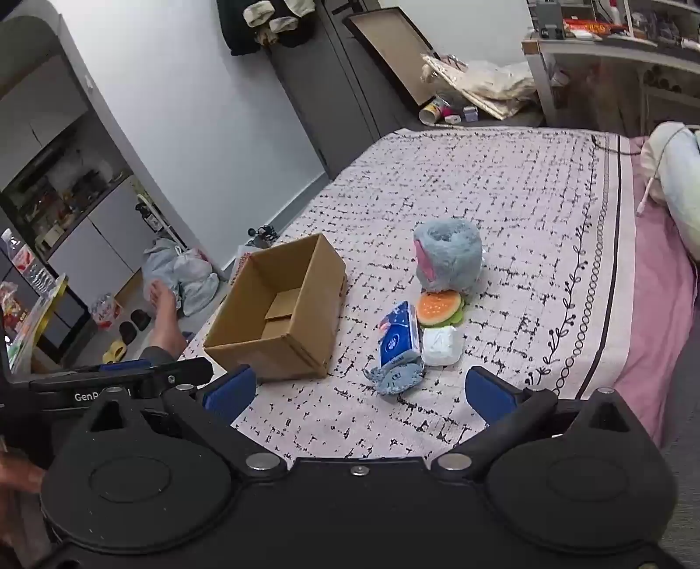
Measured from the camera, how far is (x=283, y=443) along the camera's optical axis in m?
0.363

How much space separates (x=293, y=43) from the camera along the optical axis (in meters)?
1.197

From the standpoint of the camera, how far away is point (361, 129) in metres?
1.552

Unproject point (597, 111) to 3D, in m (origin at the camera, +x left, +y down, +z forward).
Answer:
(-0.737, -0.549, 0.696)

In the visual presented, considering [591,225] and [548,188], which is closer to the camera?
[591,225]

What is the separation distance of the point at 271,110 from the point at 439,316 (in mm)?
1659

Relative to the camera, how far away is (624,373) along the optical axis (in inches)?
9.79

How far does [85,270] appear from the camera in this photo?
180.1 cm

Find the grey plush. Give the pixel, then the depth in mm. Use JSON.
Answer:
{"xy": [447, 256], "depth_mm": 344}

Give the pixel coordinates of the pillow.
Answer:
[676,175]

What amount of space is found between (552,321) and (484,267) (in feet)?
0.398

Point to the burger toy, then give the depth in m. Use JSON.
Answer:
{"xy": [439, 307], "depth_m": 0.367}

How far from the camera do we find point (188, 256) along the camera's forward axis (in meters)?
1.452

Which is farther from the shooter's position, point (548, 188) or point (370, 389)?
point (548, 188)

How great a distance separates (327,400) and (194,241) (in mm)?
1393

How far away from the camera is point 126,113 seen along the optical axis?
0.986 metres

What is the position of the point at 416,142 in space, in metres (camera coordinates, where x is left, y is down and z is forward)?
(-0.150, -0.386, 0.794)

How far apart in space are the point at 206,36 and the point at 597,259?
1773 mm

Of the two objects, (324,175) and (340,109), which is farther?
(324,175)

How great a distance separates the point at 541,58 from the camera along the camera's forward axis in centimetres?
52.7
